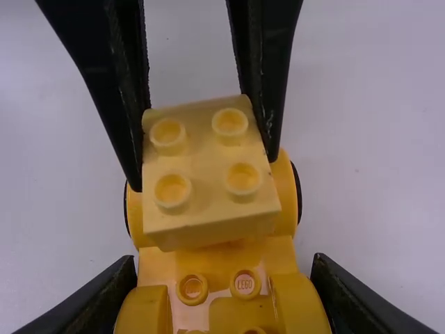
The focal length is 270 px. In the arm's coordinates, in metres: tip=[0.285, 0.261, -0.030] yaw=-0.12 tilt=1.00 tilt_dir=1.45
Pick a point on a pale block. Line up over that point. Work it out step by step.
Pale block: at (208, 168)
Where the gripper would land: (225, 270)
Gap right in the image ≈ -0.003 m
Gap up in the image ≈ 0.020 m
Image right, in the arm's axes = (cos(yaw), sin(yaw)) = (cos(-0.12), sin(-0.12)) = (0.993, -0.120)
Image up, in the arm's axes = (-sin(yaw), cos(yaw)) = (0.120, 0.993)
Move = gap right · image right + gap up · image up = -0.003 · (0.993, -0.120) + 0.020 · (0.120, 0.993) = (-0.001, 0.020) m
Goal = tip + move = (0.285, 0.261) + (-0.001, 0.020) = (0.284, 0.281) m
Distance to move = √((-0.001)² + 0.020²) = 0.02002 m
Lined up before the move (within 0.02 m)? 0.02002 ≥ 0.02, so no
